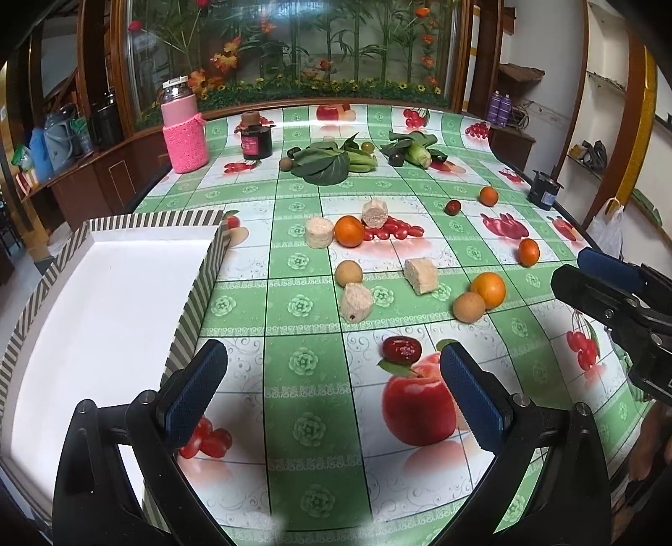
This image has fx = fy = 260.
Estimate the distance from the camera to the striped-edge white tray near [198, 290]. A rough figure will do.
The distance from the camera to the striped-edge white tray near [198, 290] is 7 in.
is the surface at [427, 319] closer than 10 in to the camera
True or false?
True
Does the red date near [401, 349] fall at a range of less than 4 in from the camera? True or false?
False
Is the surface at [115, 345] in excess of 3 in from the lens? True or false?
True
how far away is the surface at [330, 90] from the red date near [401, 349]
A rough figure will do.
Straight-line distance, the red date near [401, 349] to the surface at [330, 90]: 52 in.
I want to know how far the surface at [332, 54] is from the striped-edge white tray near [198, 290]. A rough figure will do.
A straight line from the surface at [332, 54] to the striped-edge white tray near [198, 290] would be 54 in long.
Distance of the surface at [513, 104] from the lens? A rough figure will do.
The scene depth at the surface at [513, 104] is 43 in.
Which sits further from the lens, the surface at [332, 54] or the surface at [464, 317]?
Given the surface at [464, 317] and the surface at [332, 54], the farther one from the lens is the surface at [332, 54].
